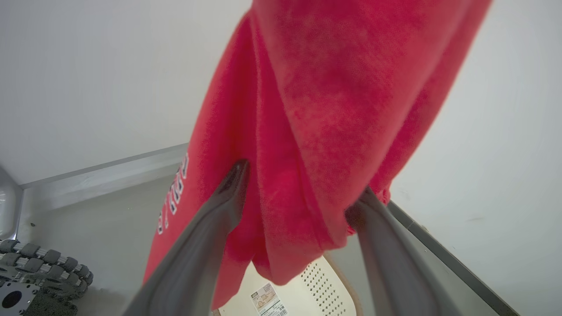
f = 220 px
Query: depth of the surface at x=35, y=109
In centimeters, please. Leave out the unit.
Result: 47.5
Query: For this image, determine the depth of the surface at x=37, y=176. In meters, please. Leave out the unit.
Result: 0.518
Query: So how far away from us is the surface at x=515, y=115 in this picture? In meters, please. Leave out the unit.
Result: 0.477
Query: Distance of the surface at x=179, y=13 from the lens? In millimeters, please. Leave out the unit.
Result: 551
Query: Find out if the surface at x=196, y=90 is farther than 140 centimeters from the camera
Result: No
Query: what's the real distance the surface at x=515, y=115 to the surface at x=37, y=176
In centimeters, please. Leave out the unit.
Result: 115.1
